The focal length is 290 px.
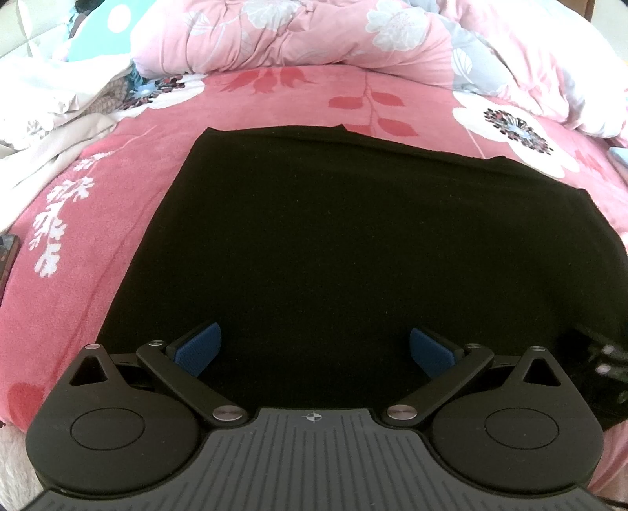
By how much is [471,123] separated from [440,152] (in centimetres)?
15.0

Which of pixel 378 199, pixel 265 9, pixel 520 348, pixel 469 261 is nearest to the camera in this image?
pixel 520 348

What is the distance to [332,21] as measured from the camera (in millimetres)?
317

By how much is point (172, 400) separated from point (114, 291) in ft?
0.423

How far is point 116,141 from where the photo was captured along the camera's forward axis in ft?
0.881

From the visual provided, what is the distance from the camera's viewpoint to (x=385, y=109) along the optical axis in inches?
13.27

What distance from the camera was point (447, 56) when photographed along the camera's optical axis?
34.6cm

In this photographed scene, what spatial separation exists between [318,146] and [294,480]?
0.799 feet

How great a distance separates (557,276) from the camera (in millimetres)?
171

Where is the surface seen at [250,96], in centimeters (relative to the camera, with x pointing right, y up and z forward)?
(-8.6, 21.6, 34.2)

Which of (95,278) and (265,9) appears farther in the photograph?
(265,9)

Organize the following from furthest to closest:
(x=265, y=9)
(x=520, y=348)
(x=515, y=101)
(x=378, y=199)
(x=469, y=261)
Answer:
(x=515, y=101) > (x=265, y=9) > (x=378, y=199) > (x=469, y=261) > (x=520, y=348)

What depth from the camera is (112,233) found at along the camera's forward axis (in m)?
0.181

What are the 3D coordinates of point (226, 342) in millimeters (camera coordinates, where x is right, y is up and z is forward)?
(-44, -41, 139)

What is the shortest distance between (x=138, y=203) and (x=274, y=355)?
16.3 cm

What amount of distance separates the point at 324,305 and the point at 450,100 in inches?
16.35

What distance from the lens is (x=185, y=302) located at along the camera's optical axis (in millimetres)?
148

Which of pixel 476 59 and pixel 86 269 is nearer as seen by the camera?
pixel 86 269

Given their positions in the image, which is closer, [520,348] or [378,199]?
[520,348]

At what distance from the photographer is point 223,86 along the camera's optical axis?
0.365 meters

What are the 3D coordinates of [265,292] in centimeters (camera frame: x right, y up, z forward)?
(-2.6, -1.8, 15.7)

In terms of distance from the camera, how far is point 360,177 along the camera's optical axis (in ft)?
0.718
